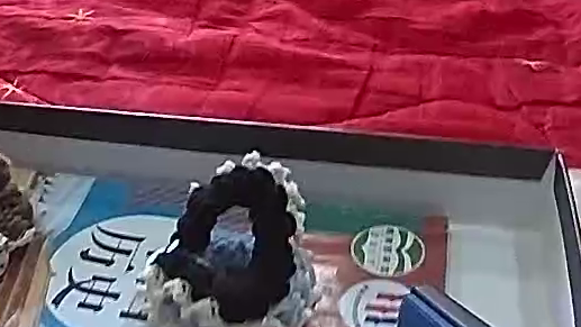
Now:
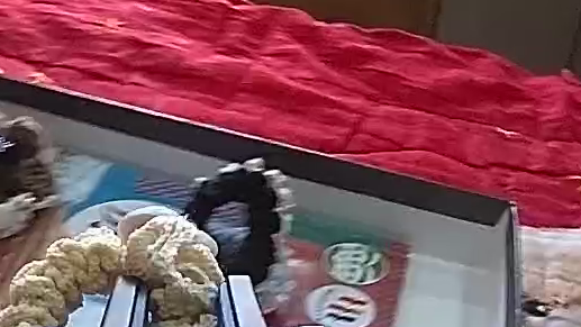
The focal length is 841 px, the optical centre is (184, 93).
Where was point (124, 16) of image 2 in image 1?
[93, 4]
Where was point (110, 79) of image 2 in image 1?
[86, 78]
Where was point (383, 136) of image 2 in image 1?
[397, 91]
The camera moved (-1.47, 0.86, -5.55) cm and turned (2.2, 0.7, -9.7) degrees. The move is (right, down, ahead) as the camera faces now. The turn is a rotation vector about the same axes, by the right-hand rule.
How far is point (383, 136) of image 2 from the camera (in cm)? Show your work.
Match in image 1: (397, 91)
Lens distortion: small
With the camera's turn undone = (397, 91) rotated by (-2.2, -0.7, 9.7) degrees = (381, 158)
Parallax in y = 158 - 136 = 22 px
Pixels from centre = 158 - 93 = 65 px
Depth = (focal length * move down - pixels from centre * move ahead) / parallax = (841 * 0.86 - 65 * (-5.55)) / 22 = (723.26 - (-360.75)) / 22 = 1084.01 / 22 = 49.3 cm
